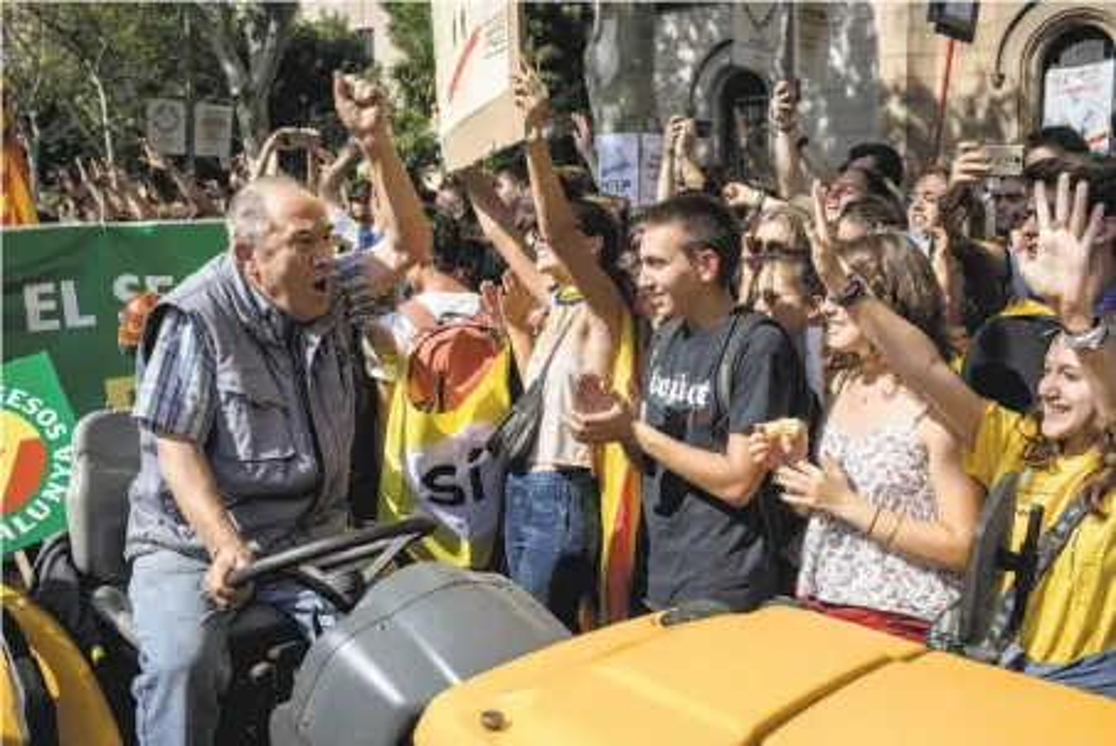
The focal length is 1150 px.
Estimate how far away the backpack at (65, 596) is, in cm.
309.5
